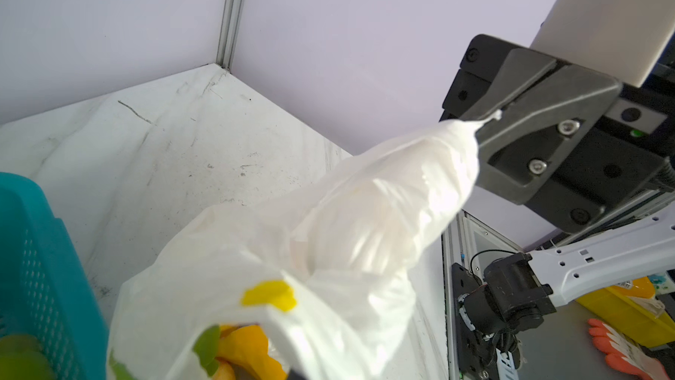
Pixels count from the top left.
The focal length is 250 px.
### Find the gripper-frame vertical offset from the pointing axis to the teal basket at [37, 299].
It's 9.3 cm down.

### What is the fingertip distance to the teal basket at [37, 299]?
I estimate 26.4 cm.

